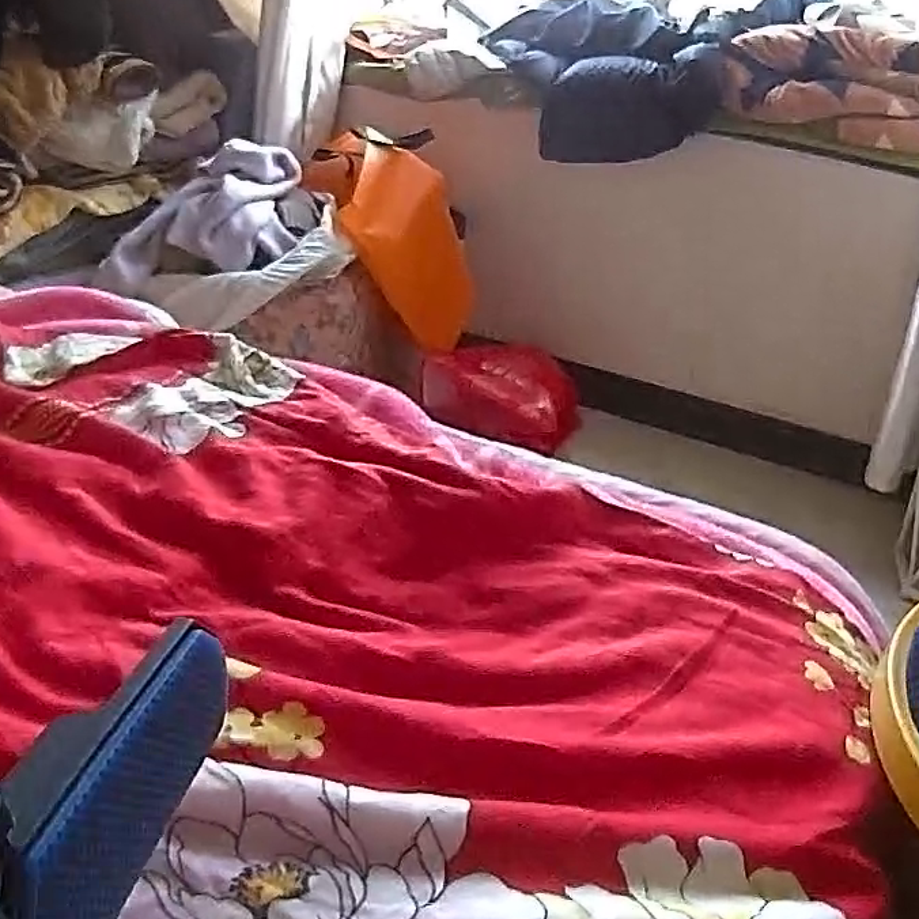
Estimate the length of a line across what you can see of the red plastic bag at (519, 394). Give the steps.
Actual size ~ 33.5 cm
Edges: (423, 368), (578, 411)
Apparent size = sqrt((578 - 423)**2 + (411 - 368)**2) = 161 px
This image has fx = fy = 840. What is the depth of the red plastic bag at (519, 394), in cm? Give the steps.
Depth = focal length * actual size / apparent size = 840 * 33.5 / 161 = 174.8 cm
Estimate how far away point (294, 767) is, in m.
0.29
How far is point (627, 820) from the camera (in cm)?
29.0
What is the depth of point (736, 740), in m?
0.34
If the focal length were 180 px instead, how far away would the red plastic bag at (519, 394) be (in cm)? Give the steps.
Depth = focal length * actual size / apparent size = 180 * 33.5 / 161 = 37.5 cm
